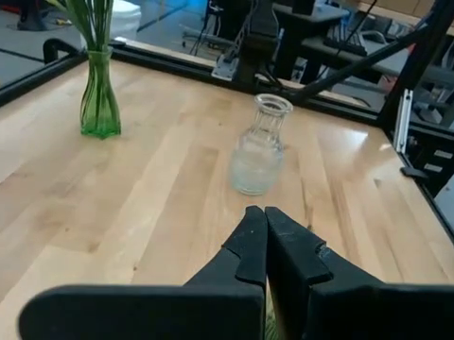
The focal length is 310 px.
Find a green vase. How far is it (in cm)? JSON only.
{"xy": [100, 114], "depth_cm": 45.4}
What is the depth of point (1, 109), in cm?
47.1
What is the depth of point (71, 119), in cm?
49.3
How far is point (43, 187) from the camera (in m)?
0.364
